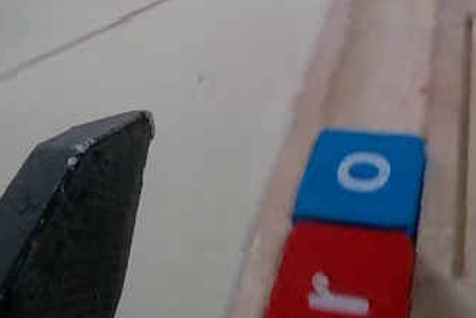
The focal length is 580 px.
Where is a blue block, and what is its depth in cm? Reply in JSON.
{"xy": [363, 175], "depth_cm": 16.0}
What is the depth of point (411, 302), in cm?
13.3
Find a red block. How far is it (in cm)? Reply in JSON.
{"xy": [335, 299], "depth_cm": 13.3}
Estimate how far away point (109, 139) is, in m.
0.08
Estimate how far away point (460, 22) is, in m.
0.21
